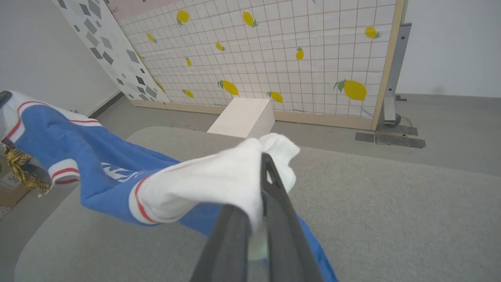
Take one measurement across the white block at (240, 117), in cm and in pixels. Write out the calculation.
Actual size ≈ 28.6 cm
Opposite edges: (219, 116), (274, 119)
Size in pixels = √((274 - 219)² + (119 - 116)²) = 55 px
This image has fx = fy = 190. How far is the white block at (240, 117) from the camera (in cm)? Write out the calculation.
Distance = focal length · actual size / size in pixels = 190 · 28.6 / 55 = 98.8 cm
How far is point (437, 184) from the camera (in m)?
0.299
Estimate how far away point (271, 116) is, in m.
1.014
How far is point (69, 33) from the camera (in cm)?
151.7
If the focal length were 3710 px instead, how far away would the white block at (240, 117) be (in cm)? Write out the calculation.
Distance = focal length · actual size / size in pixels = 3710 · 28.6 / 55 = 1929.2 cm
